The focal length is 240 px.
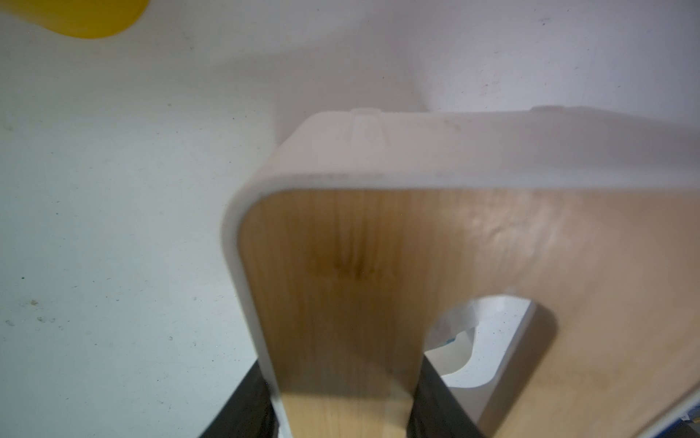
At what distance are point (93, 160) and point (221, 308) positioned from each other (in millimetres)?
133

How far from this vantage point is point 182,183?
17.2cm

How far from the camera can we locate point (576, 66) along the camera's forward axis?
182 millimetres

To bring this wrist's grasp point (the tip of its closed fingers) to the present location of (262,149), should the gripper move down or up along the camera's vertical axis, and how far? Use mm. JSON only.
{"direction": "up", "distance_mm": 94}

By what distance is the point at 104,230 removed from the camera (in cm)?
17.6

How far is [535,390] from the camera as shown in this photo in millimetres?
77

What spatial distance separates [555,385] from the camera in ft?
0.248

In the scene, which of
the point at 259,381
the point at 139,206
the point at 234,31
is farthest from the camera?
the point at 139,206

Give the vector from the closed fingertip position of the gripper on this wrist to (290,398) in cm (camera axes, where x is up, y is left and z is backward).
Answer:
(-0.2, 1.7, 2.0)

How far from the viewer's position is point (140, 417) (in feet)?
0.782

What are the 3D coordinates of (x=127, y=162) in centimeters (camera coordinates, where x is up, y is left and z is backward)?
(3.3, 14.5, -16.3)

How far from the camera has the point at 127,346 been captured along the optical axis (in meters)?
0.210

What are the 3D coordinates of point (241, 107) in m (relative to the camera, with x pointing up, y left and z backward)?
(0.067, 0.069, -0.162)

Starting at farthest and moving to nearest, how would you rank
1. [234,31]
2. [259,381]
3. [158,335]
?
1. [158,335]
2. [234,31]
3. [259,381]

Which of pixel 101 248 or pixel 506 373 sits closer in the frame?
pixel 506 373

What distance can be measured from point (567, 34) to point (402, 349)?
0.774 ft

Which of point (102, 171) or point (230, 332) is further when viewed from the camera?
point (230, 332)

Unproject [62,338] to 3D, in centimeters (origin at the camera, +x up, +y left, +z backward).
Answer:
(-9.4, 23.1, -20.0)

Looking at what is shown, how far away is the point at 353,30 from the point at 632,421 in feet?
0.699

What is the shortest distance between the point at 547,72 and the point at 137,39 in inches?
10.75

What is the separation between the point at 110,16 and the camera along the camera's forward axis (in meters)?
0.127

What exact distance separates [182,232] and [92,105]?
0.089 m

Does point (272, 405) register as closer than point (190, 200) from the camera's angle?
Yes

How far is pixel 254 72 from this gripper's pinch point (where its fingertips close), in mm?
160

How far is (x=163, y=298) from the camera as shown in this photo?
0.654 ft

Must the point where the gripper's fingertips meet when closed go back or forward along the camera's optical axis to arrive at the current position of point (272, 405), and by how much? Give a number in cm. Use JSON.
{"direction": "back", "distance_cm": 1.8}

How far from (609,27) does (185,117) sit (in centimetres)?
30.2
